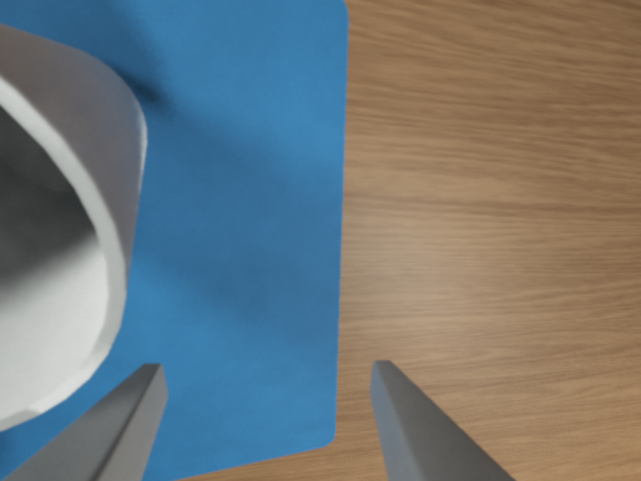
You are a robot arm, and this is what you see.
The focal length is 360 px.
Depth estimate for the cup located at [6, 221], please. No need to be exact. 0.12 m
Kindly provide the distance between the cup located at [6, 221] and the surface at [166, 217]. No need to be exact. 0.06 m
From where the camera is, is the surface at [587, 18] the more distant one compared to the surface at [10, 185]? yes
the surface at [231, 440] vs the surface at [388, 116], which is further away the surface at [231, 440]
